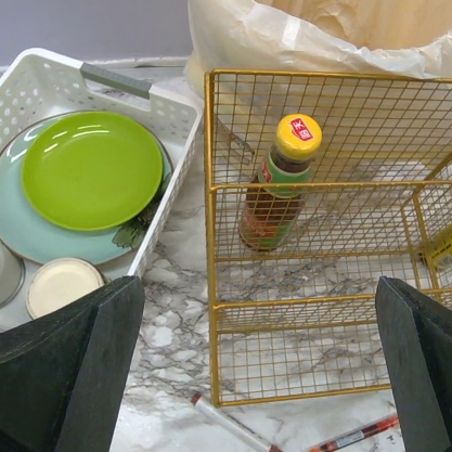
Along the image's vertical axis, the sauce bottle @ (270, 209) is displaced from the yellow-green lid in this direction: down.
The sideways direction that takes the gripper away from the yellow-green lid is left.
